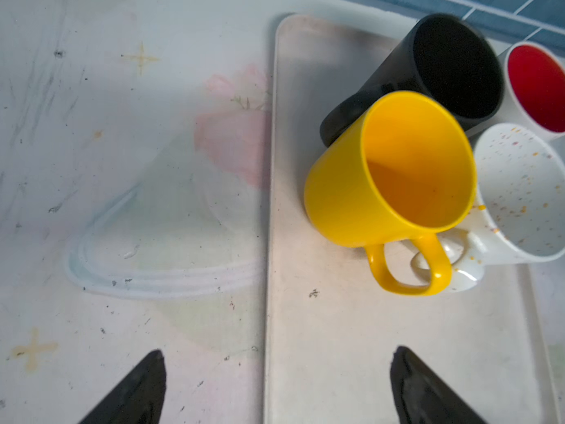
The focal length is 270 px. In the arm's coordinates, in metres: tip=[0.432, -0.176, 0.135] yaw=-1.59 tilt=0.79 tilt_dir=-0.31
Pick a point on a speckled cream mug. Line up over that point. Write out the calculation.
Speckled cream mug: at (521, 223)
Going straight down, the gripper lands at: (228, 320)
Error right in the picture ≈ 0.218 m
Error up in the picture ≈ 0.066 m
Picture right, in the arm's axes = (cos(yaw), sin(yaw)) = (cos(-1.59), sin(-1.59)) = (-0.019, -1.000)
Picture up, in the arm's axes = (-sin(yaw), cos(yaw)) = (1.000, -0.019)
Move = error right × picture right + error up × picture up = 0.218 × (-0.019, -1.000) + 0.066 × (1.000, -0.019) = (0.062, -0.219) m
New position = tip + move = (0.432, -0.176) + (0.062, -0.219) = (0.494, -0.395) m
Length of the move = √(0.062² + (-0.219)²) = 0.228 m
Lined up already (within 0.02 m)? 0.228 ≥ 0.02, so no
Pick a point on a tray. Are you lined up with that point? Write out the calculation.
Tray: at (338, 325)
Going straight down, the gripper lands at: (228, 320)
Error right in the picture ≈ 0.088 m
Error up in the picture ≈ -0.006 m
Picture right, in the arm's axes = (cos(yaw), sin(yaw)) = (cos(-1.59), sin(-1.59)) = (-0.019, -1.000)
Picture up, in the arm's axes = (-sin(yaw), cos(yaw)) = (1.000, -0.019)
Move = error right × picture right + error up × picture up = 0.088 × (-0.019, -1.000) + (-0.006) × (1.000, -0.019) = (-0.008, -0.088) m
New position = tip + move = (0.432, -0.176) + (-0.008, -0.088) = (0.424, -0.264) m
Length of the move = √((-0.008)² + (-0.088)²) = 0.088 m
Lined up (within 0.02 m)? 0.088 ≥ 0.02, so no
